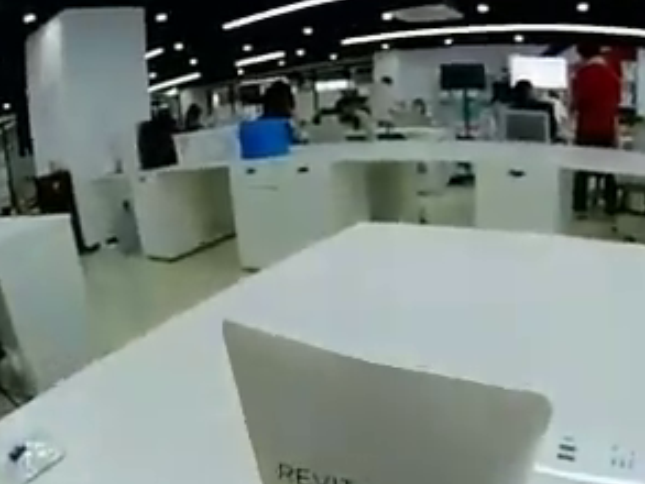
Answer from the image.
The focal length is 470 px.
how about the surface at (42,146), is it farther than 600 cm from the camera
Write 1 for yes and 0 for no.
0
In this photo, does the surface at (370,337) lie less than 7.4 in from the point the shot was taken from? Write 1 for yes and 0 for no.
0
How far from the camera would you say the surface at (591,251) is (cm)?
roughly 66.0 cm
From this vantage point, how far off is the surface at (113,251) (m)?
roughly 4.198 m
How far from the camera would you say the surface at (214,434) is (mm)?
roughly 339 mm
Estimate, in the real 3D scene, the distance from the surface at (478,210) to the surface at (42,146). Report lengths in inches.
roughly 168.3 in
